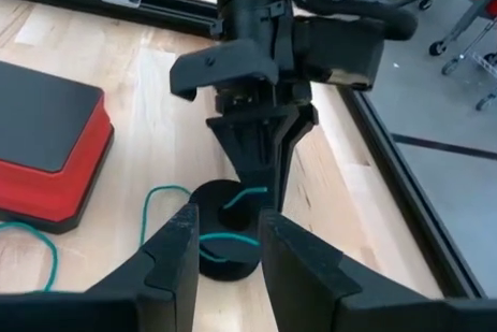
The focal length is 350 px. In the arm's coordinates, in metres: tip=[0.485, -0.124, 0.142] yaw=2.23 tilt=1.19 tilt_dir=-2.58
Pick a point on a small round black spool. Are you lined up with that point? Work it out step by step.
Small round black spool: at (233, 219)
Where the gripper would land, going straight down: below the picture
Offset right in the picture ≈ 0.042 m
Offset up in the picture ≈ 0.089 m
Picture right, in the arm's axes = (cos(yaw), sin(yaw)) = (cos(2.23), sin(2.23)) = (-0.612, 0.790)
Picture up, in the arm's axes = (-sin(yaw), cos(yaw)) = (-0.790, -0.612)
Move = offset right × picture right + offset up × picture up = 0.042 × (-0.612, 0.790) + 0.089 × (-0.790, -0.612) = (-0.096, -0.021) m
Goal = tip + move = (0.485, -0.124) + (-0.096, -0.021) = (0.389, -0.145) m
Distance to move = √((-0.096)² + (-0.021)²) = 0.098 m
Lined up (within 0.02 m)? 0.098 ≥ 0.02, so no
